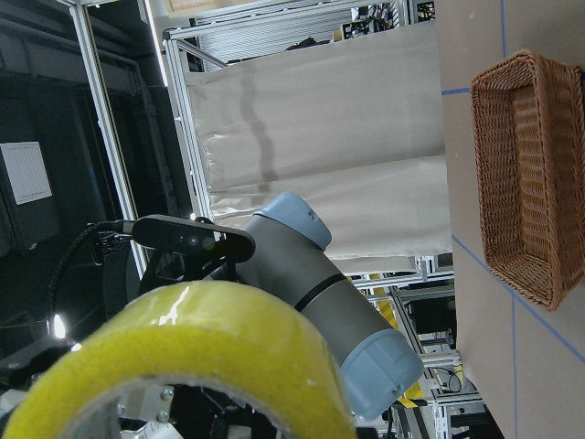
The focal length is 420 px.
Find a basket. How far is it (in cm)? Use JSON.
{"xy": [526, 100], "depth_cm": 65.1}
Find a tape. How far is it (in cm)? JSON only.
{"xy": [220, 336], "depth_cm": 11.3}
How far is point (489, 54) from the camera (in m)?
0.797
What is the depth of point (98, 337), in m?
0.119
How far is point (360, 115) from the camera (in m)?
1.691
